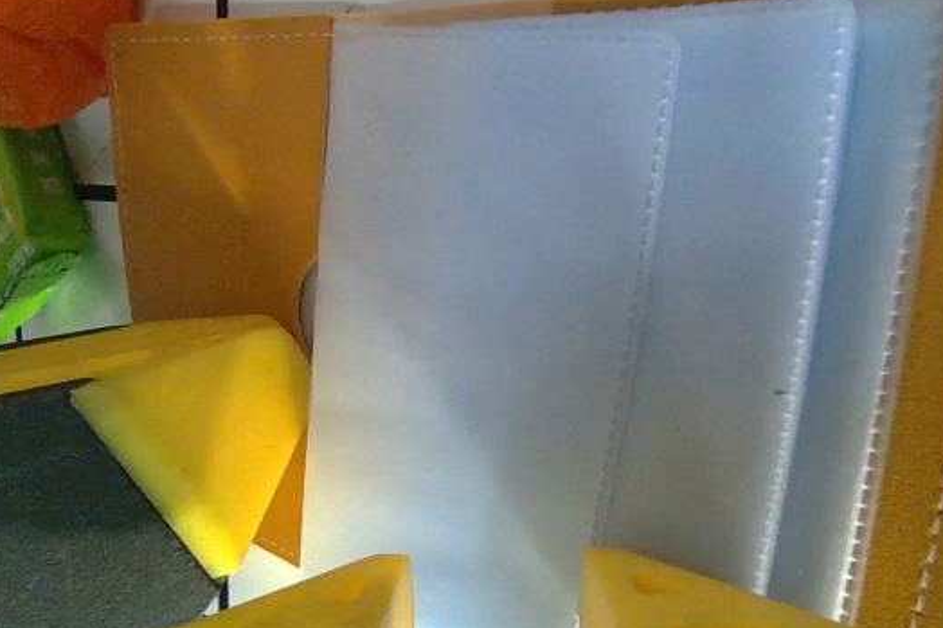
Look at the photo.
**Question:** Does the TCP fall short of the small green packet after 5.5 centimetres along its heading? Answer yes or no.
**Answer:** Yes.

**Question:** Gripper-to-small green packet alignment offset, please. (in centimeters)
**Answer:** Left 11.6 centimetres, up 2.7 centimetres.

